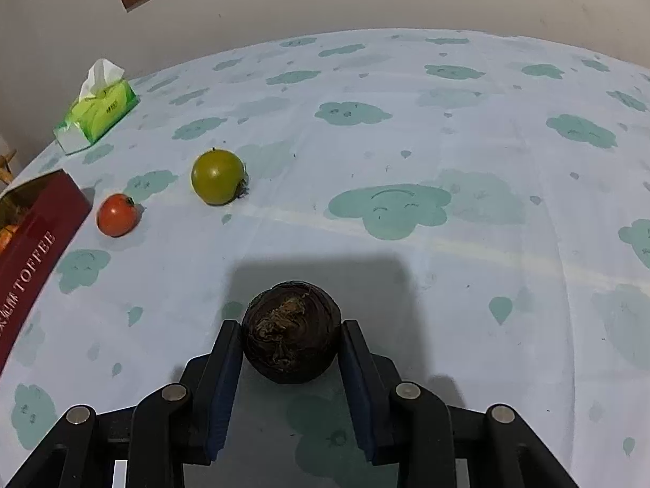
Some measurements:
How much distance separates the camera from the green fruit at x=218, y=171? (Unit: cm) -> 20.0 centimeters.
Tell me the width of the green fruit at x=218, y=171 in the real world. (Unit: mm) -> 36 millimeters.
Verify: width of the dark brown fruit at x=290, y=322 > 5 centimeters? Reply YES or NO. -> NO.
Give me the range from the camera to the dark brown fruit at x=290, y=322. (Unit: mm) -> 109 millimeters.
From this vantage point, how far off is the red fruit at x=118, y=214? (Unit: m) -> 0.217 meters.
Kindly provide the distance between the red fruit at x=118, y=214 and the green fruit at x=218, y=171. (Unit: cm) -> 8.6 centimeters.
